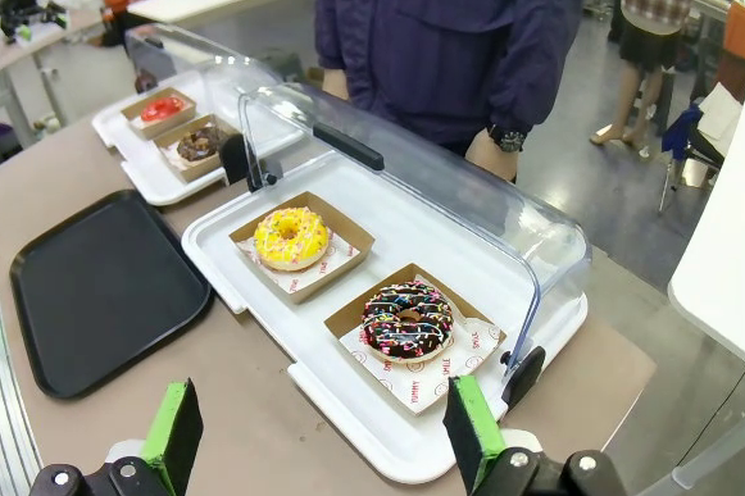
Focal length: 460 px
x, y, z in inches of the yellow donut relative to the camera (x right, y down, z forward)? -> (-2.9, -0.3, 22.7)
